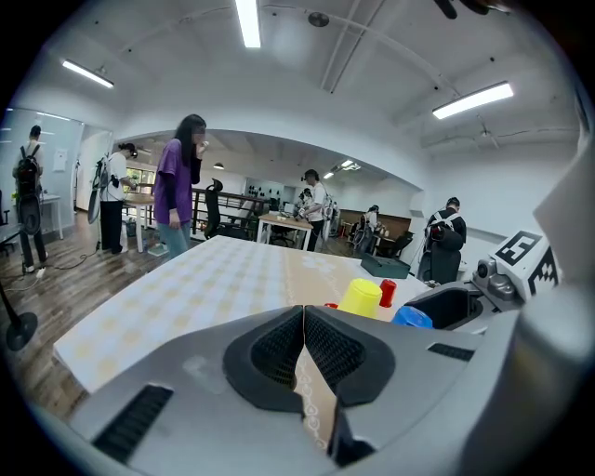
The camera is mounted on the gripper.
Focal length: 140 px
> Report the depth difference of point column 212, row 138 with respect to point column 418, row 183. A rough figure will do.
~1.2 meters
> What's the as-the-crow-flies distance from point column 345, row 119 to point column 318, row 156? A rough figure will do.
~2.5 meters
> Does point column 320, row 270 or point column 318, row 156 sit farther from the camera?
Point column 318, row 156
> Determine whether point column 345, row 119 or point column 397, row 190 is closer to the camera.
Point column 345, row 119
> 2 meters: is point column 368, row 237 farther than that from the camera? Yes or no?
Yes
